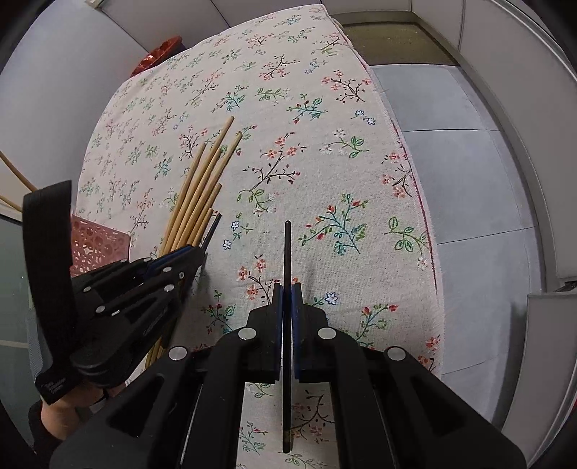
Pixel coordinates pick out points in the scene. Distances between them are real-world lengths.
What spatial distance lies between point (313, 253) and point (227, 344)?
10.7 cm

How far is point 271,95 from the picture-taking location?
22.1 cm

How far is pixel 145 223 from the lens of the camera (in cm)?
24.8

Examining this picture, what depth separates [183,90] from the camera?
0.964 feet

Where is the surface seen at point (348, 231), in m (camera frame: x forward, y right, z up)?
(0.160, 0.045, 0.003)

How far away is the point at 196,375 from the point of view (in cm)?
6.2

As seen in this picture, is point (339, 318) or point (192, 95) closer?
point (339, 318)

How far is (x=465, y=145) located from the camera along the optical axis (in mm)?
412

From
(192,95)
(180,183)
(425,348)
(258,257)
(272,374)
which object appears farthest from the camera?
(192,95)

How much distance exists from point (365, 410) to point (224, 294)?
0.162m

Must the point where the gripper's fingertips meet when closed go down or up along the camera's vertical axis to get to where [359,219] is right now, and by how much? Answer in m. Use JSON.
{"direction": "up", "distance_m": 0.049}

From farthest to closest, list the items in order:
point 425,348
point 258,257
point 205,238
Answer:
1. point 205,238
2. point 258,257
3. point 425,348

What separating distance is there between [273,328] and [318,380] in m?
0.027

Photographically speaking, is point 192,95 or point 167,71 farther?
point 167,71

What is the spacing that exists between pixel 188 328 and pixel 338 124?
0.242 m

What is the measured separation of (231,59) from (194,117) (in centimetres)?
12.8

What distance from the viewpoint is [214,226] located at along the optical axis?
205mm

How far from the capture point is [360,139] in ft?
0.566

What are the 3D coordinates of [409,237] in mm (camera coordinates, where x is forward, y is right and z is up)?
(143, 86, -1)

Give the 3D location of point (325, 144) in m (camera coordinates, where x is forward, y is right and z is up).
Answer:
(0.183, 0.033, 0.081)

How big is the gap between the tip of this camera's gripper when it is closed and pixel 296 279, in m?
0.038

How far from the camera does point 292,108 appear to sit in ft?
0.678

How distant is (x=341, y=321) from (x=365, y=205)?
88mm

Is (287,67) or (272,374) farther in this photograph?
(287,67)

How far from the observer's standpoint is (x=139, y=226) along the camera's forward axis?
252mm

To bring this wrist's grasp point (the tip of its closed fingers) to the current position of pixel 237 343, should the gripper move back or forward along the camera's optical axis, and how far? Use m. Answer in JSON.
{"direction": "back", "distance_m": 0.057}

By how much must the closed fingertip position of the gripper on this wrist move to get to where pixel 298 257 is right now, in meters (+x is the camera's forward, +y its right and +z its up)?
(0.041, 0.007, 0.020)
